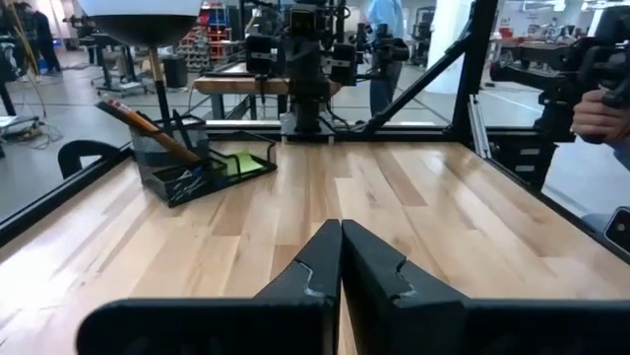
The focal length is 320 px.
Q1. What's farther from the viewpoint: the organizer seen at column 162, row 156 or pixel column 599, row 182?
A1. pixel column 599, row 182

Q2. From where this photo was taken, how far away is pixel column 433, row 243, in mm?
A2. 397 mm

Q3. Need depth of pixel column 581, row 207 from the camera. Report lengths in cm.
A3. 223.6 cm

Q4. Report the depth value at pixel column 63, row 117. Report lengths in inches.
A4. 152.4 in

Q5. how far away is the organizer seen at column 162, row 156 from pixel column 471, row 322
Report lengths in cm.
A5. 55.0 cm

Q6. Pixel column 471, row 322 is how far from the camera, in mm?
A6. 35 mm

